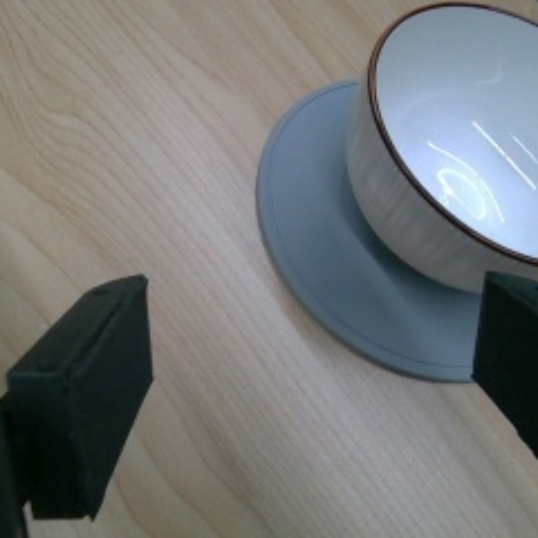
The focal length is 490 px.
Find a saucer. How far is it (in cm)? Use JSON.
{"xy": [310, 229], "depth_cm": 20.9}
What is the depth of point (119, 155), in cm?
20.8
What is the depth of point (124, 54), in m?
0.230
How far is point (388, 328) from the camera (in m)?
0.198
